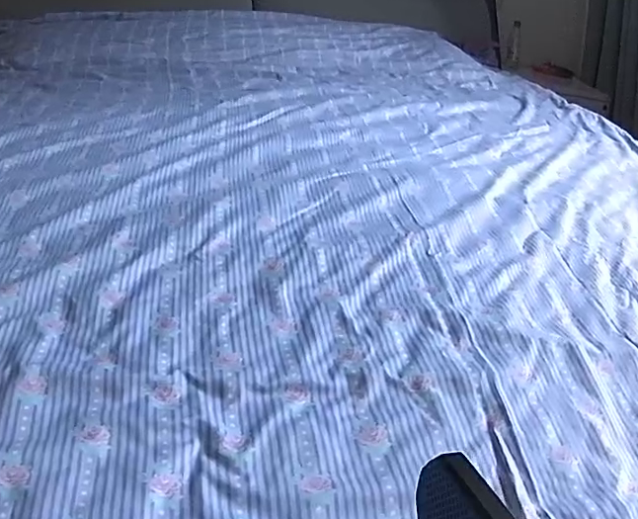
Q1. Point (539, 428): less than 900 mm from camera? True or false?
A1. True.

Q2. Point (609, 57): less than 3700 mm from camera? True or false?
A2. True.

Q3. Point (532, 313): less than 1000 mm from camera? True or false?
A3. True.

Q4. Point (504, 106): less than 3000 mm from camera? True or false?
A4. True.

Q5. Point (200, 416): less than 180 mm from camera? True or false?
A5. False.

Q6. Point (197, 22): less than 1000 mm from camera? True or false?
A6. False.

